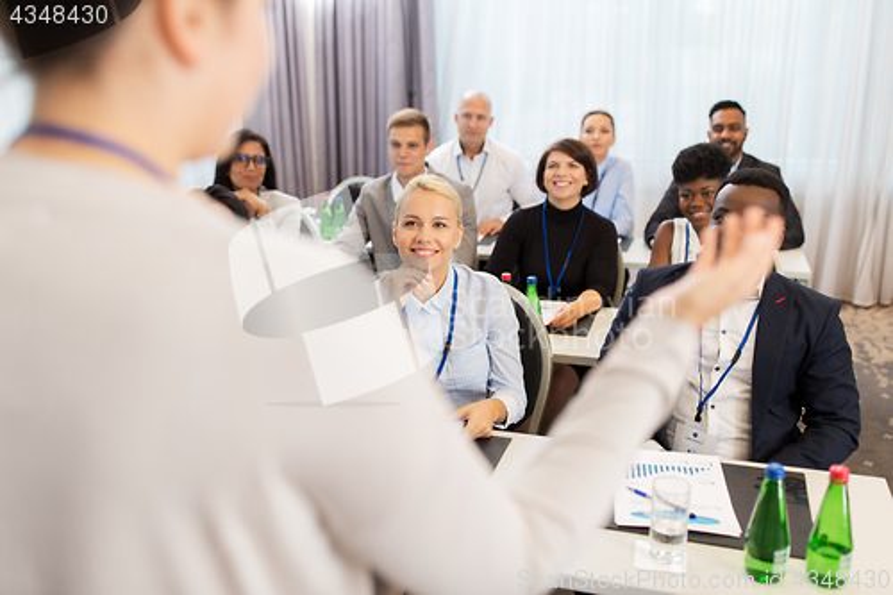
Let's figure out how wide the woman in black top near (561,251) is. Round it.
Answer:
0.4 metres
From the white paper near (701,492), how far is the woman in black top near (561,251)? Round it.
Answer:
1.8 metres
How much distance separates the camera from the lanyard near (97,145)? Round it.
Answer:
0.9 metres
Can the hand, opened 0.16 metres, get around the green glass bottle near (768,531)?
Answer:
yes
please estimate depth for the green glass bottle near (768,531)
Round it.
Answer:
1.6 metres
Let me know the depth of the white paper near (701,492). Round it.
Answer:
1.8 metres
